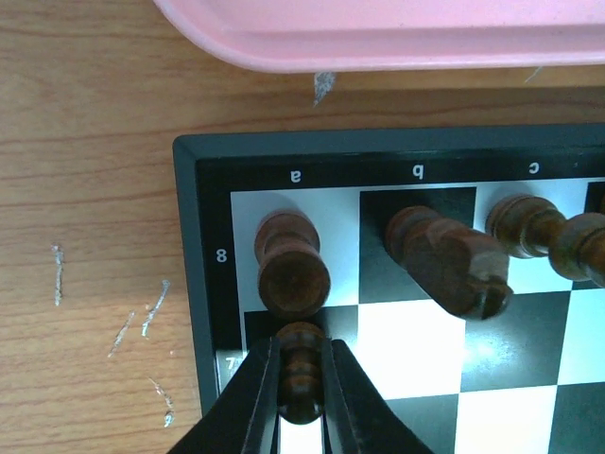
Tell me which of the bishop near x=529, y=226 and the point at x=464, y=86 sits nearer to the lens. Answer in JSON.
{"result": "bishop near x=529, y=226"}
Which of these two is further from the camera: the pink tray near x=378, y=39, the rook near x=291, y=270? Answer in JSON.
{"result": "pink tray"}
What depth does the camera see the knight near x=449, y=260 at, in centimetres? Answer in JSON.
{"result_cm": 6.8}
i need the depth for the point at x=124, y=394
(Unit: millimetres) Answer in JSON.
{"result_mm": 121}
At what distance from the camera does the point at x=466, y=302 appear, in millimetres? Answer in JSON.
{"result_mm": 65}
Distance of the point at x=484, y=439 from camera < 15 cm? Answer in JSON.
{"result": true}
